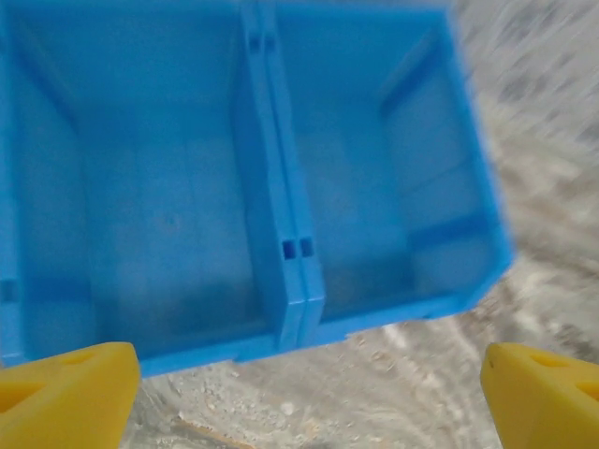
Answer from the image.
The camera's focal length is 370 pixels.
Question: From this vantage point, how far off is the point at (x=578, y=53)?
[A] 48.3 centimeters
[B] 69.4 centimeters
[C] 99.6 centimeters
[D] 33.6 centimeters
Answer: D

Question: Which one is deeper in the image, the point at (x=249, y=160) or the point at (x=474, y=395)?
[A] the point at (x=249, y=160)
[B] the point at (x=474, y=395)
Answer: B

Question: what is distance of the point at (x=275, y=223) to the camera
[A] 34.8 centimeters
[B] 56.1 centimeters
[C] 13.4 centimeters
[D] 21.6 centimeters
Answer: D

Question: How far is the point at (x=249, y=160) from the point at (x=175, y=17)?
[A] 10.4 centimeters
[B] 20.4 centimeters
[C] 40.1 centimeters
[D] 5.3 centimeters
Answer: A

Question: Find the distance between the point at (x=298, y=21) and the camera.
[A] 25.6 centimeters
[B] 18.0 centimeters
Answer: A

